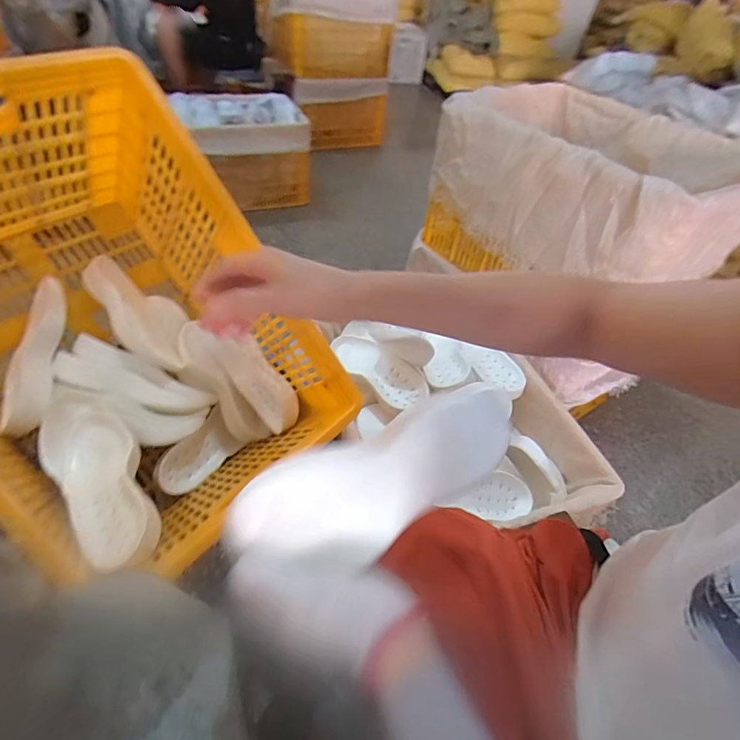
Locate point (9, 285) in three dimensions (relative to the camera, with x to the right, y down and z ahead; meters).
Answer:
(-0.744, -0.174, 0.835)

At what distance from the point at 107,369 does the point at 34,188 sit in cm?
36.0

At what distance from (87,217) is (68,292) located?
0.21m

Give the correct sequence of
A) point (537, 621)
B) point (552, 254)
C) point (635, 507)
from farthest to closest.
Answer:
point (635, 507) → point (552, 254) → point (537, 621)

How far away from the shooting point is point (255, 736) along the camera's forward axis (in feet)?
2.59

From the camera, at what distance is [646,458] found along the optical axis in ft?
4.53

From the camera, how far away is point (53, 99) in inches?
23.84

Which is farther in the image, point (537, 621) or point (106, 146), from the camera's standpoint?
point (106, 146)

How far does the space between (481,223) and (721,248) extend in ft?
1.72

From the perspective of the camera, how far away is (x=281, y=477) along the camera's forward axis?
1.233ft

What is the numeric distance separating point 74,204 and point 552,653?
1.10 m

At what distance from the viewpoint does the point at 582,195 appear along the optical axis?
85.0 cm

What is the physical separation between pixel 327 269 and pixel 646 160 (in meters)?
1.19

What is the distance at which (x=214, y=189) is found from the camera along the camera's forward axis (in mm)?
659

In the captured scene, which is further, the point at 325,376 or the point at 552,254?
the point at 552,254

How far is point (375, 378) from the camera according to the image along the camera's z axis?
886 millimetres

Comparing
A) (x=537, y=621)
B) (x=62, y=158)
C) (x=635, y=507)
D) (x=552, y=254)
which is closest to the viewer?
(x=537, y=621)

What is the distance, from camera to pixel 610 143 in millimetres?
1223

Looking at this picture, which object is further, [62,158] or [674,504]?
[674,504]

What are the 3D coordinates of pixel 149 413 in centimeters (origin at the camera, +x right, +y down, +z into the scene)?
(-41.7, 8.3, 77.2)

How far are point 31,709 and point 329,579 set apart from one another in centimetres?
42.9

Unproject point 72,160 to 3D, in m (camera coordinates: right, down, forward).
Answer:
(-0.541, -0.381, 0.742)

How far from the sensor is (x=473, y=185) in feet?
3.36
